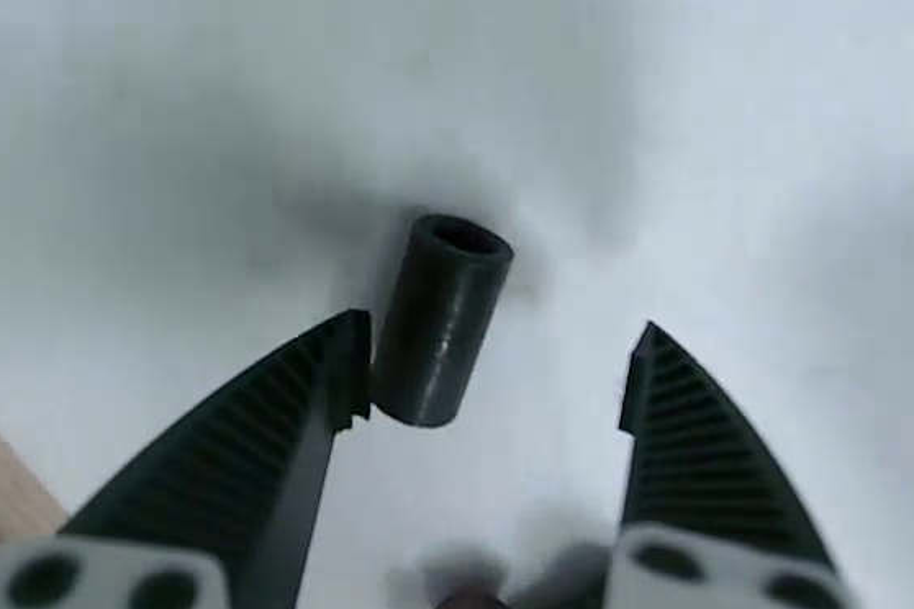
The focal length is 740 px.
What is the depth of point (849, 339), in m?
0.132
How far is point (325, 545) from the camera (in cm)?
15.2
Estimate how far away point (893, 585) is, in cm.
15.5
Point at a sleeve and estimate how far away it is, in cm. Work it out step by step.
Position in the image: (439, 318)
Edges: (402, 421), (469, 221)
Size in pixels = √((469 - 402)² + (421 - 221)²) = 211 px
Physical size ≈ 3.6 cm
Depth = focal length × physical size / size in pixels = 740 × 3.6 / 211 = 12.6 cm
